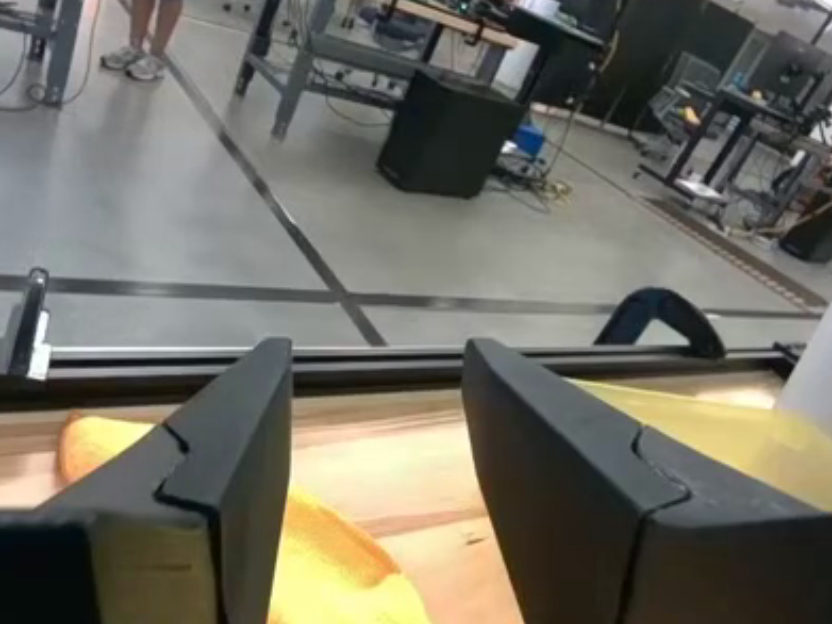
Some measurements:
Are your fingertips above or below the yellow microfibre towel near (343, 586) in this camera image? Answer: above
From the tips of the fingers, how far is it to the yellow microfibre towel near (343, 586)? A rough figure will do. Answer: 21 centimetres
